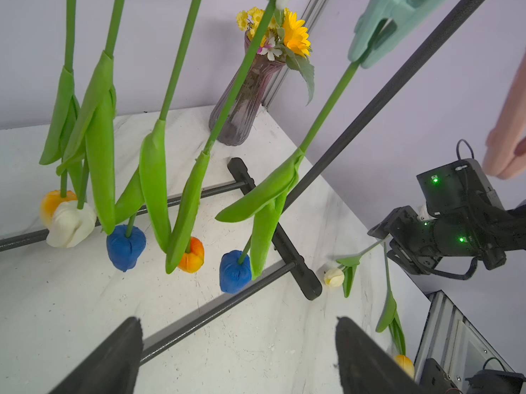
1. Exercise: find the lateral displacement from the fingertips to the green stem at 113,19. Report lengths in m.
0.076 m left.
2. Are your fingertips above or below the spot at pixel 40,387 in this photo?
Above.
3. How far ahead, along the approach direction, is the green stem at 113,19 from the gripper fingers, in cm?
10.8 cm.
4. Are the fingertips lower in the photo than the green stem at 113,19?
Yes.
